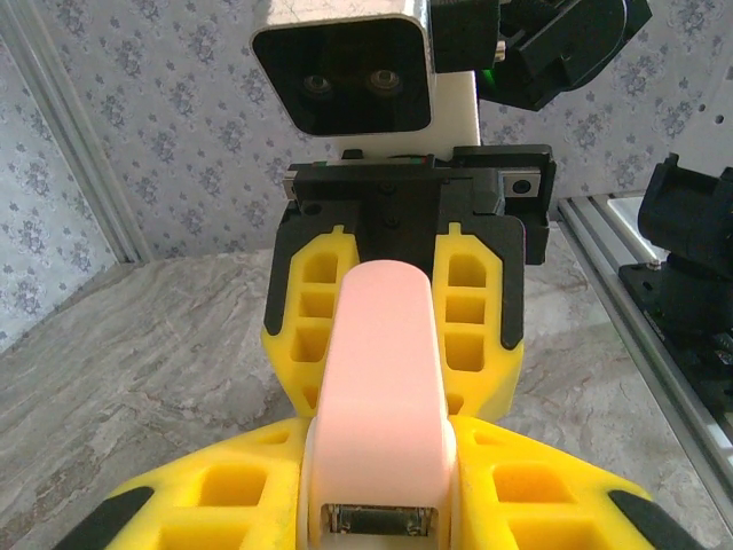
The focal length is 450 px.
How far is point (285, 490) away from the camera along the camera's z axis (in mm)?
63

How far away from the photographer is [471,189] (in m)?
0.141

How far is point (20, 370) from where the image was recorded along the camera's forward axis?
52.2 centimetres

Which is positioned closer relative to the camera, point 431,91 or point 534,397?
point 431,91

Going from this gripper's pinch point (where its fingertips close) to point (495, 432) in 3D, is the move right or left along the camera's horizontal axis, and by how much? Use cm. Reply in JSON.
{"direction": "right", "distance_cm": 2.1}

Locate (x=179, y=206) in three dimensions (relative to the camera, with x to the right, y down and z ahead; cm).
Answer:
(-32.8, -11.7, 76.2)

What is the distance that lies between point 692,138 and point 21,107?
80.7cm

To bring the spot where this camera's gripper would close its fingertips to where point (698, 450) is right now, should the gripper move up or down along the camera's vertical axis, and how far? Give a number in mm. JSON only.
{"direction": "down", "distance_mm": 86}

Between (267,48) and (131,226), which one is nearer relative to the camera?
(267,48)

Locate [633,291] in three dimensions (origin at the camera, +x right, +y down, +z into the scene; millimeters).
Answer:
(265, 16, 451)

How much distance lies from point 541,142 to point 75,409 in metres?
0.660

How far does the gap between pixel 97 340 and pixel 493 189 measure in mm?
568

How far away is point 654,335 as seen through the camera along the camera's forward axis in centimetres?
40.3

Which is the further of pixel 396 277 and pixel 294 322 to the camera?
pixel 294 322

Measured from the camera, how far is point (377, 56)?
0.107 m

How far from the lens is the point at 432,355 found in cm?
8.6

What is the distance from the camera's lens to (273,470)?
0.225 feet

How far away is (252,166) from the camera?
710 mm

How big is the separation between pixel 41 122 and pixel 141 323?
0.364 m

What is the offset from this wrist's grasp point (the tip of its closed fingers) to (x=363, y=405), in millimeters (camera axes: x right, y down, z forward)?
(-3, -13, -18)

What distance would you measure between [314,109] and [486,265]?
0.216 ft

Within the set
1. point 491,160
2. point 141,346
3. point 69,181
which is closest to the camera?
point 491,160

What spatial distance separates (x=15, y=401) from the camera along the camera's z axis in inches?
18.66

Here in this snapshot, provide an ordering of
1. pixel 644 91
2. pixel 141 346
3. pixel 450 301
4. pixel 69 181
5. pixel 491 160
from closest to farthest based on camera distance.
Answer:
pixel 450 301 → pixel 491 160 → pixel 141 346 → pixel 644 91 → pixel 69 181

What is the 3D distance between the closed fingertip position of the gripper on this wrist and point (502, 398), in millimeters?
45

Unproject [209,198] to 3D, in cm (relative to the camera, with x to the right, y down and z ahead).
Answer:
(-27.2, -12.8, 74.8)

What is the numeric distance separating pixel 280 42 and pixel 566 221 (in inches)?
23.42
